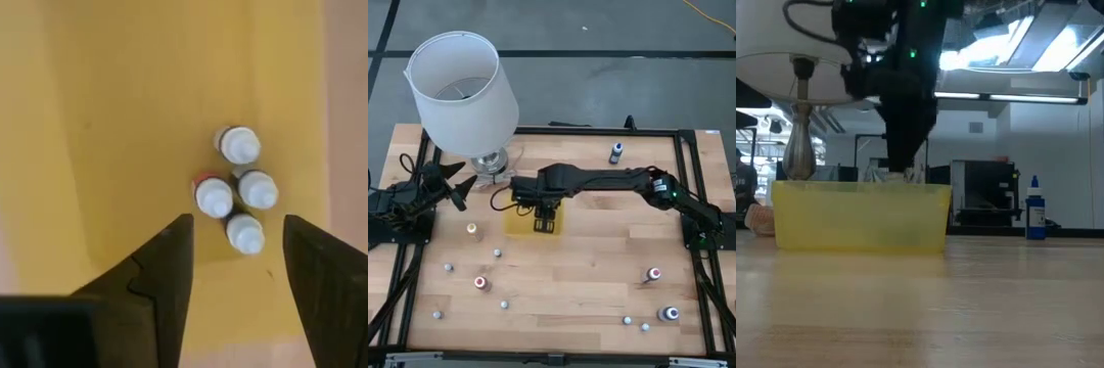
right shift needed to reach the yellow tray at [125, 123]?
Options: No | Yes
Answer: No
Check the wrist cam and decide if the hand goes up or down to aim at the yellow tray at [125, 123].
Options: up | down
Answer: up
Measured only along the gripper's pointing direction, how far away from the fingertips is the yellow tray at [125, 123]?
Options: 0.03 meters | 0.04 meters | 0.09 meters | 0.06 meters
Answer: 0.09 meters
